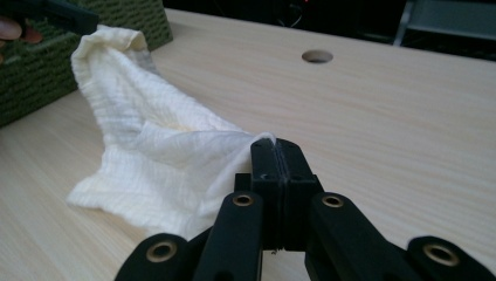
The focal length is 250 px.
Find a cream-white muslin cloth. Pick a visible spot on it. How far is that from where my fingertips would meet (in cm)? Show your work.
Where the fingertips would meet: at (267, 159), depth ≈ 11.2 cm
Cream-white muslin cloth: at (176, 153), depth ≈ 20.4 cm
Forward = object depth - fingertip depth = 20.4 - 11.2 = 9.2 cm
Right of the fingertips ≈ -6.6 cm
Down from the fingertips ≈ 0.2 cm
Straight-line distance = √(forward² + right² + down²) = √(9.2² + (-6.6)² + 0.2²) = 11.3 cm
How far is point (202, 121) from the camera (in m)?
0.209
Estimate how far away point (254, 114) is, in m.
0.319
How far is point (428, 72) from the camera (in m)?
0.348
